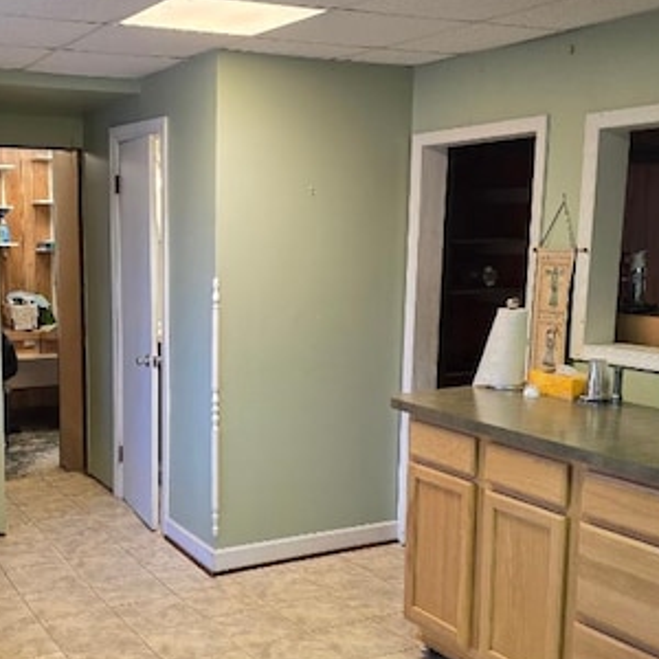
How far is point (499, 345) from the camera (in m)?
3.711
